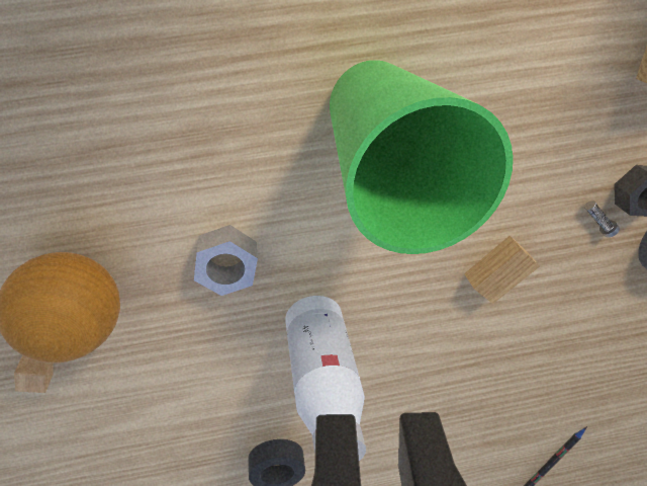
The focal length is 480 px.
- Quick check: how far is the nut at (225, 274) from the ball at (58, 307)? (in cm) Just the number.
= 10.3
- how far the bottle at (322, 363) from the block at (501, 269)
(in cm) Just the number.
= 15.0
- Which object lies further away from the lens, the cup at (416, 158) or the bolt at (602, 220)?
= bolt
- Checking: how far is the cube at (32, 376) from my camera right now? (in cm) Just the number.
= 33.9
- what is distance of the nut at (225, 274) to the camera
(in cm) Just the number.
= 32.9
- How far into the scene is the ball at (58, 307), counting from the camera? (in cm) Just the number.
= 26.4
